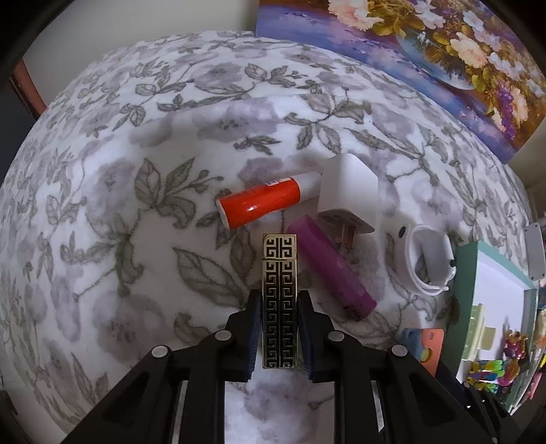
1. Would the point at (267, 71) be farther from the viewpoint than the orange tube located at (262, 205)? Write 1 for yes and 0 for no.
1
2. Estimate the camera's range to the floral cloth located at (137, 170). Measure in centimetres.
14.5
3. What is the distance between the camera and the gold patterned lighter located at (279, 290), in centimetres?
11.4
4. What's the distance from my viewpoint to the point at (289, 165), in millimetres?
157
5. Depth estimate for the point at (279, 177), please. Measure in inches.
6.0
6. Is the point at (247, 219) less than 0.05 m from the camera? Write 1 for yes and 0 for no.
0
